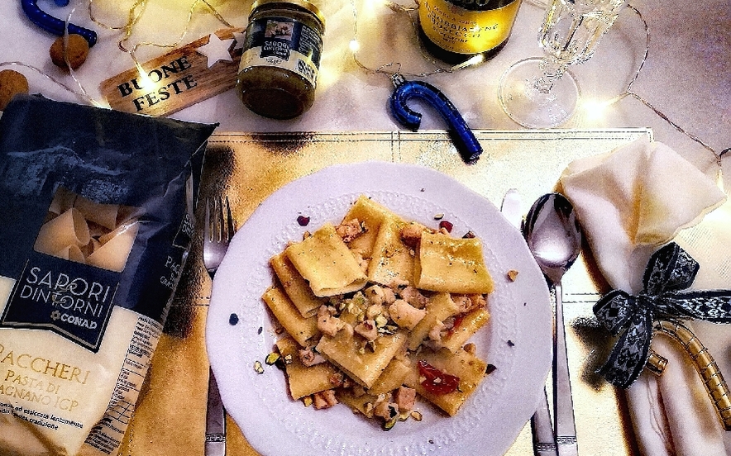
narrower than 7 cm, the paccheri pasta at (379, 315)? No.
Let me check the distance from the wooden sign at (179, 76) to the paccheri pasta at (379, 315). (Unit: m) About 0.295 m.
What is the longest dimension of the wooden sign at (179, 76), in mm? About 126 mm.
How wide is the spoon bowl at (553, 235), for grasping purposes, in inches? About 1.8 in.
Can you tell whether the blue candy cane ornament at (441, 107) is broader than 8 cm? No.
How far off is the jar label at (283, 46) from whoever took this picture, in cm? About 68.9 cm.
